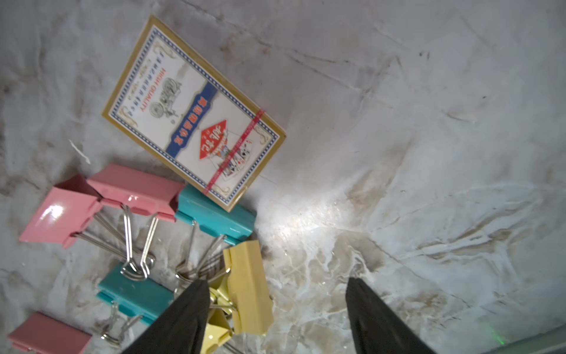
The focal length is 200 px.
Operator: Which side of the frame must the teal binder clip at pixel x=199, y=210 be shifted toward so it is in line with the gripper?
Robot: Right.
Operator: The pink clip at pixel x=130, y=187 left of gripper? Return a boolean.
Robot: True
